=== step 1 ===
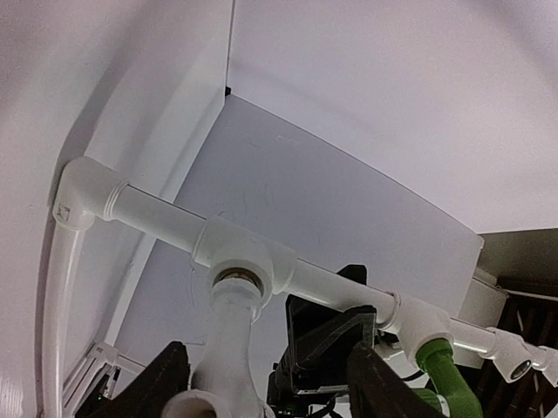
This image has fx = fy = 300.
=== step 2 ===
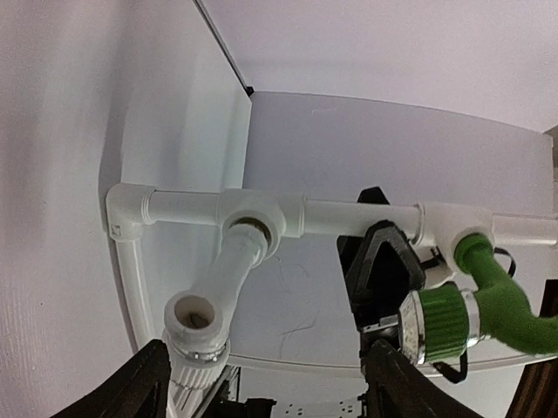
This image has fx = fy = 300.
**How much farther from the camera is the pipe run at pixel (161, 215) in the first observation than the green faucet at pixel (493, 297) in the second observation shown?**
2.8 in.

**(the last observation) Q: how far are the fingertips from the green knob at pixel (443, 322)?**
About 3.0 in.

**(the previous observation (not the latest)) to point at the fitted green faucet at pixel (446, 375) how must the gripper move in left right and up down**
Right by 4.4 in and down by 2.9 in.

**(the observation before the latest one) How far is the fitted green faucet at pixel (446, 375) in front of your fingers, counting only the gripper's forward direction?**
About 0.8 in.

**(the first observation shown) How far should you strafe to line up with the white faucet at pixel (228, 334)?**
Left by 0.7 in.

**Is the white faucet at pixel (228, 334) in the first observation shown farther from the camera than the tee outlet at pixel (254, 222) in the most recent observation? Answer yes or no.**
No.

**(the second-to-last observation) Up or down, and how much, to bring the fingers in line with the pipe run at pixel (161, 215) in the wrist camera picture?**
Up by 0.1 in.

